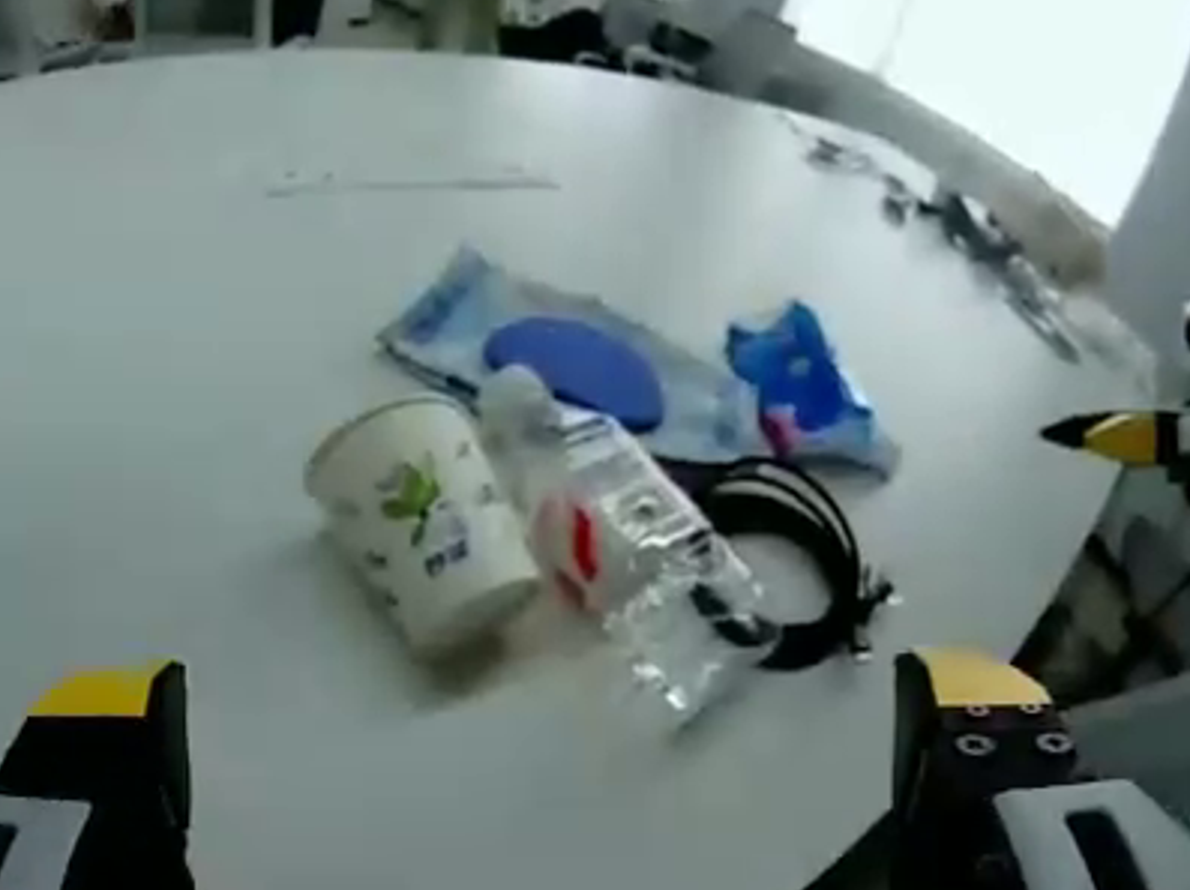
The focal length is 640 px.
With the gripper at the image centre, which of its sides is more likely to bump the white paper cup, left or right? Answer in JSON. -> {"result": "left"}
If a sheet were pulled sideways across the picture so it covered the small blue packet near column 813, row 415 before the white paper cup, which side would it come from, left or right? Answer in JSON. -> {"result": "right"}
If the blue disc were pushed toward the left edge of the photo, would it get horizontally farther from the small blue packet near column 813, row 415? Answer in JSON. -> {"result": "yes"}
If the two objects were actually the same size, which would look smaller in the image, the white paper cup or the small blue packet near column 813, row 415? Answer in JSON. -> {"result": "the small blue packet"}
